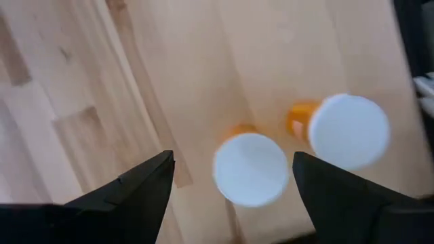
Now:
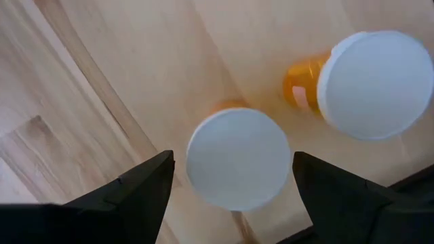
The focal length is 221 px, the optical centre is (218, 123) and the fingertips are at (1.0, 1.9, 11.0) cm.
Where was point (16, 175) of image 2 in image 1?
[65, 152]
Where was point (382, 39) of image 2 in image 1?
[355, 103]
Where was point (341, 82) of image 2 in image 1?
[325, 128]
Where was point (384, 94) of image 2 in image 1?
[354, 141]
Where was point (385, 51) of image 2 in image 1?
[357, 111]
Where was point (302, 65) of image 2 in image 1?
[302, 106]
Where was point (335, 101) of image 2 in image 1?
[320, 139]
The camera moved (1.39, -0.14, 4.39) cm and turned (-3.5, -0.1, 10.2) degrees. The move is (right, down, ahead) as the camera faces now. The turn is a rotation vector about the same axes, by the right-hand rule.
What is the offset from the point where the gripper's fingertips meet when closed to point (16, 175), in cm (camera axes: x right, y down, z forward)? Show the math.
Match in image 1: (65, 152)
Lens distortion: small
With the camera's turn undone = (65, 152) rotated by (3.5, 0.1, -10.2) degrees = (73, 165)
Parallax in x = 73 - 16 = 57 px
Pixels from centre = 73 - 218 = -145 px
Depth = (focal length * move right - pixels from centre * move ahead) / parallax = (221 * 1.39 - (-145) * 4.39) / 57 = (307.19 - (-636.55)) / 57 = 943.74 / 57 = 16.6 cm
Right of the camera: about -15.4 cm
Down from the camera: about 3.9 cm
Offset = (right, down, depth) - fingertips = (-15.4, 3.9, 16.6) - (1.0, 1.9, 11.0) = (-16.4, 2.0, 5.6) cm
Between the fingers? no
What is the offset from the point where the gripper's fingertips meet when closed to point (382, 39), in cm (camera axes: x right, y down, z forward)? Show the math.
Match in image 1: (355, 103)
Lens distortion: small
With the camera's turn undone = (355, 103) rotated by (3.5, 0.1, -10.2) degrees = (350, 65)
Parallax in x = 350 - 382 = -32 px
Pixels from centre = 350 - 218 = 132 px
Depth = (focal length * move right - pixels from centre * move ahead) / parallax = (221 * 1.39 - 132 * 4.39) / (-32) = (307.19 - 579.48) / (-32) = -272.29 / (-32) = 8.5 cm
Right of the camera = (x - centre x) * depth / focal length = (382 - 218) * 8.5 / 221 = 6.3 cm
Down from the camera = (y - centre y) * depth / focal length = (39 - 123) * 8.5 / 221 = -3.2 cm
Offset = (right, down, depth) - fingertips = (6.3, -3.2, 8.5) - (1.0, 1.9, 11.0) = (5.3, -5.1, -2.5) cm
Between the fingers? no
